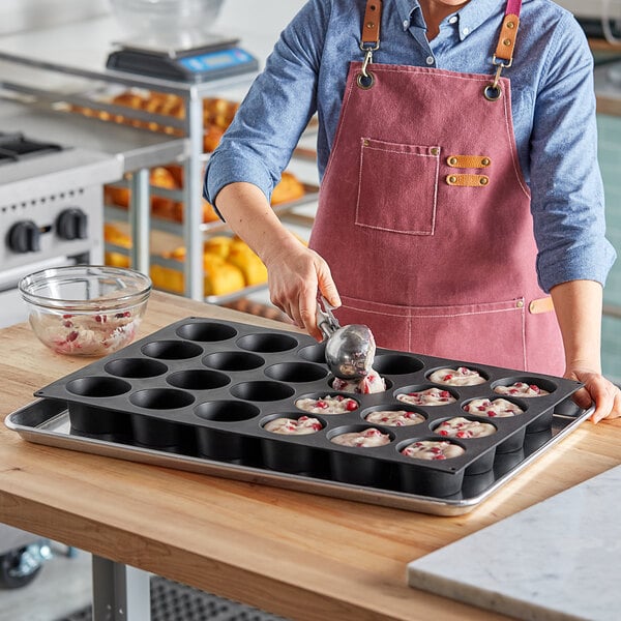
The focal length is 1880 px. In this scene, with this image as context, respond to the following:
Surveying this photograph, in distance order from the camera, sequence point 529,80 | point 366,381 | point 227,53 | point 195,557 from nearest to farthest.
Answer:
point 195,557 → point 366,381 → point 529,80 → point 227,53

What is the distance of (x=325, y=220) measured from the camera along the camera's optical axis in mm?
3377

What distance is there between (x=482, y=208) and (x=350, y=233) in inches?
9.7

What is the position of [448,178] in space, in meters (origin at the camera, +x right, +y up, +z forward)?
(0.24, 0.23, 3.22)

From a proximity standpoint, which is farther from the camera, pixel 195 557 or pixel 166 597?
pixel 166 597

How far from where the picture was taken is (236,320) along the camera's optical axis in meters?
3.12

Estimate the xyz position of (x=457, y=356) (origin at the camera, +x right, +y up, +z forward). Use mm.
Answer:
(258, -80, 3291)

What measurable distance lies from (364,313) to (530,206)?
1.22ft

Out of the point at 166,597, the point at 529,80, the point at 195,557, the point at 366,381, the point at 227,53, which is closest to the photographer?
the point at 195,557

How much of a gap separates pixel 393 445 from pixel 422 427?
100 millimetres

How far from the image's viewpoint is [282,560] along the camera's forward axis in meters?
2.05

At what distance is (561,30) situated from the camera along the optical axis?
3067 millimetres

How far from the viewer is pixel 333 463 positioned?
2.26 m

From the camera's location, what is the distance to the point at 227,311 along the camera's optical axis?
3.22 meters

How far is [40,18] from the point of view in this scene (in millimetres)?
6200

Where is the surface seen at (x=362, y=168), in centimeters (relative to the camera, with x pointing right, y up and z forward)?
(9, 25, 328)

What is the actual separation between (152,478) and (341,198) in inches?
43.5

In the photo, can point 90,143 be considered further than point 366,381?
Yes

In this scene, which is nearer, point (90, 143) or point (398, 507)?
point (398, 507)

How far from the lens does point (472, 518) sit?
220 centimetres

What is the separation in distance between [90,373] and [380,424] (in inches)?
18.4

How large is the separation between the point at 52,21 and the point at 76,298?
3.25 meters

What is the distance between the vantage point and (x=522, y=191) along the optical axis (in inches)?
127
